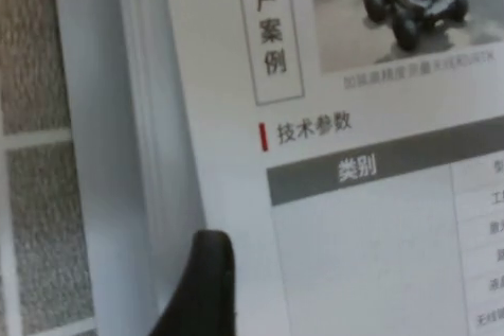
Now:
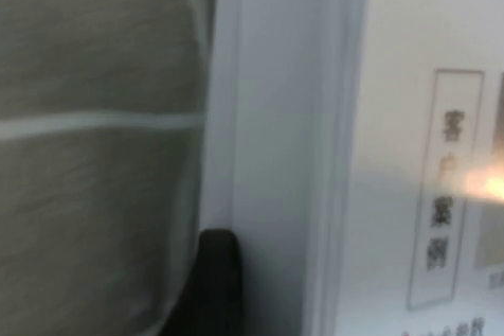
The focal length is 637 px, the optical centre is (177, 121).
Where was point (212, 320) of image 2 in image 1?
on the gripper
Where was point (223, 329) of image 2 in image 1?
on the gripper
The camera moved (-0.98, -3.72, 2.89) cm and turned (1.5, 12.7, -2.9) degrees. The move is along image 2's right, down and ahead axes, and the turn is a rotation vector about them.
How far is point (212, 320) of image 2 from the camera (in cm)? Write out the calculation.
Match in image 1: it moves with the camera, so can't triangulate
Depth by eye ≈ 8.2 cm
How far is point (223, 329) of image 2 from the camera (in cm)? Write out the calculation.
Match in image 1: it moves with the camera, so can't triangulate
Depth by eye ≈ 8.0 cm
